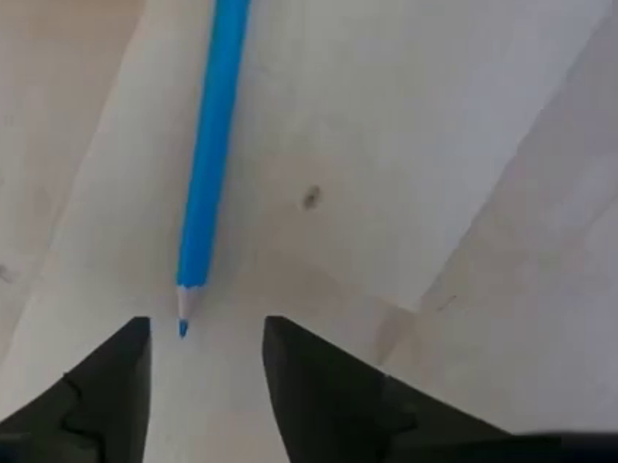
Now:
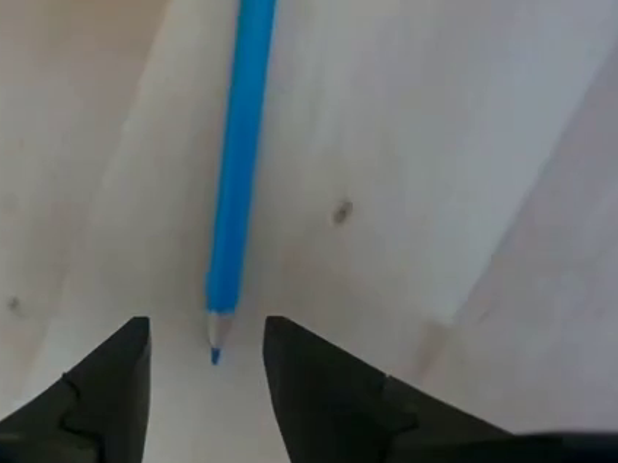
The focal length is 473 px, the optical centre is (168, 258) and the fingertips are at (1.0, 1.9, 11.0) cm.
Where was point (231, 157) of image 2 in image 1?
[203, 145]
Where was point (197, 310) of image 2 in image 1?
[168, 285]
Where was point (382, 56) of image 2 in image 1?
[354, 53]
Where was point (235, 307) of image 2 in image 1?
[204, 285]
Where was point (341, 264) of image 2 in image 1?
[309, 249]
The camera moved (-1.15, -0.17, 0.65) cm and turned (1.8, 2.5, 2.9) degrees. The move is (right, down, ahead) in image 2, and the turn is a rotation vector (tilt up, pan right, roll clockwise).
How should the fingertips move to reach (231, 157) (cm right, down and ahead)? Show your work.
Same point in image 1: (203, 145)
Lens distortion: small
With the camera's turn undone = (203, 145) rotated by (-1.8, -2.5, -2.9) degrees = (177, 160)
Parallax in x = 177 − 231 = -54 px
Pixels from centre = 177 − 168 = 9 px
Depth = (focal length × move right − pixels from centre × move ahead) ÷ parallax = (473 × (-1.15) − 9 × 0.65) ÷ (-54) = (-543.95 − 5.85) ÷ (-54) = -549.8 ÷ (-54) = 10.2 cm
Right of the camera = (x − centre x) × depth ÷ focal length = (231 − 168) × 10.2 ÷ 473 = 1.4 cm
Down from the camera = (y − centre y) × depth ÷ focal length = (157 − 258) × 10.2 ÷ 473 = -2.2 cm
Offset = (right, down, depth) − fingertips = (1.4, -2.2, 10.2) − (1.0, 1.9, 11.0) = (0.4, -4.1, -0.8) cm
Between the fingers? no
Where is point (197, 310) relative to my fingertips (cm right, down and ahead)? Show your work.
Same point in image 1: (168, 285)
Lens distortion: small
With the camera's turn undone = (168, 285) rotated by (-1.8, -2.5, -2.9) degrees = (149, 300)
Parallax in x = 149 − 197 = -48 px
Pixels from centre = 149 − 168 = -19 px
Depth = (focal length × move right − pixels from centre × move ahead) ÷ parallax = (473 × (-1.15) − (-19) × 0.65) ÷ (-48) = (-543.95 − (-12.35)) ÷ (-48) = -531.6 ÷ (-48) = 11.1 cm
Right of the camera = (x − centre x) × depth ÷ focal length = (197 − 168) × 11.1 ÷ 473 = 0.7 cm
Down from the camera = (y − centre y) × depth ÷ focal length = (310 − 258) × 11.1 ÷ 473 = 1.2 cm
Offset = (right, down, depth) − fingertips = (0.7, 1.2, 11.1) − (1.0, 1.9, 11.0) = (-0.3, -0.7, 0.1) cm
Between the fingers? yes
